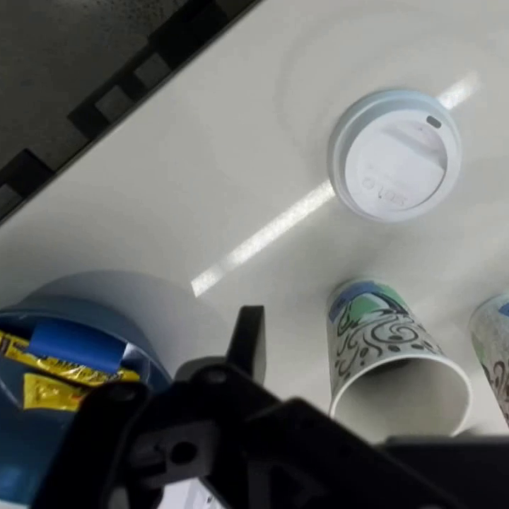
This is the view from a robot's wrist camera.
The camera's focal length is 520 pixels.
### From what you can see, is the white lid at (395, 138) too wide to fit between fingers opened to 10 centimeters? Return a boolean.
false

### Which way should someone move the white lid so it appears centred left-to-right in the photo, with the camera unchanged?
left

### the spot where the paper cup at (401, 394) is: what camera-relative move (left/right, up/down, forward/back) gets the white lid at (395, 138) there? Give it in cm. Count right and down and forward as positive.
(1.0, 17.2, 3.1)

